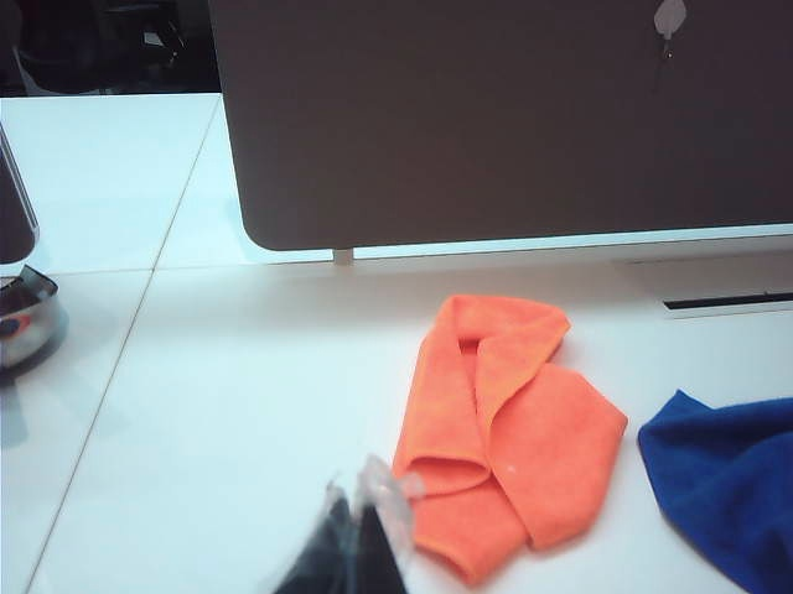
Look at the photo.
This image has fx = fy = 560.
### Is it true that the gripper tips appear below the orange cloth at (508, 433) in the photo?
yes

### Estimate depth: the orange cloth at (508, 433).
0.403 meters

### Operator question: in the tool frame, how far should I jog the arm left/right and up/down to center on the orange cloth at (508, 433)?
right: 0.080 meters, then down: 0.201 meters

